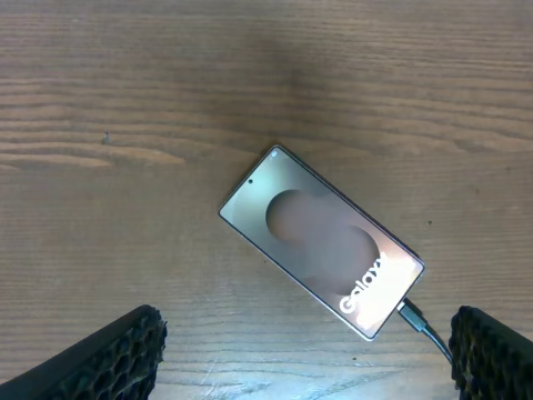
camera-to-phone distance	294 mm
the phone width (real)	77 mm
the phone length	160 mm
